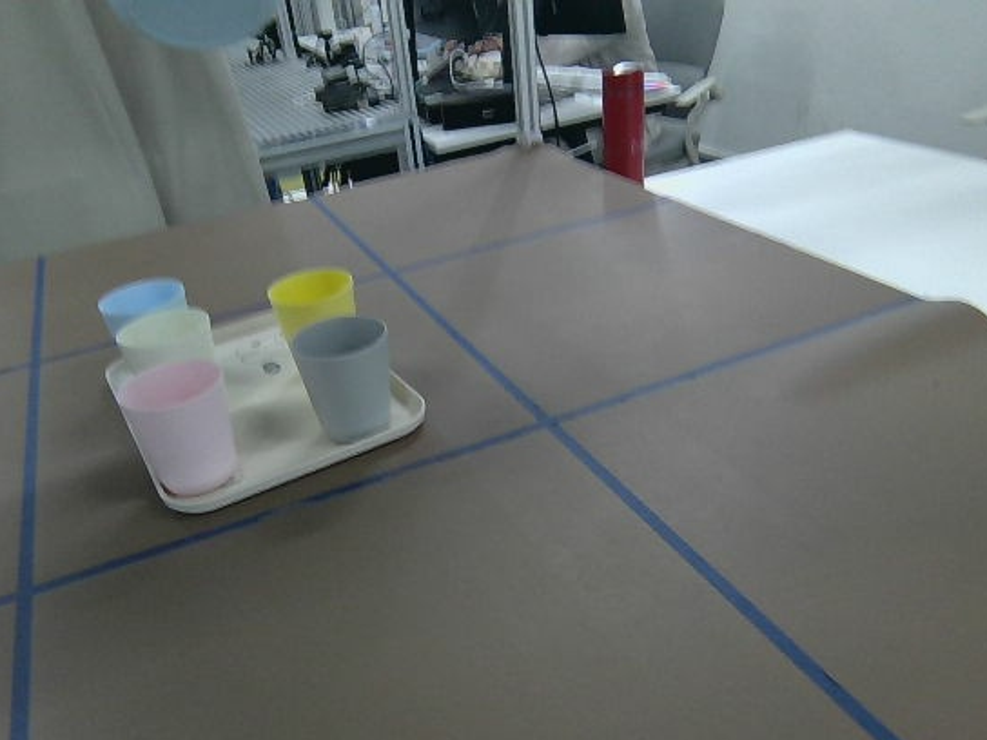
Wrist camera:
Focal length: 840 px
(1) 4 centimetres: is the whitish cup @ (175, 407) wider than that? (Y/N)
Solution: Y
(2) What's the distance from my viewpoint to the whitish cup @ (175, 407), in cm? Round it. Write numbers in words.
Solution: Sixty centimetres
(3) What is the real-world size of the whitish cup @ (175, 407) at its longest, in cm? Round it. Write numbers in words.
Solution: Eleven centimetres
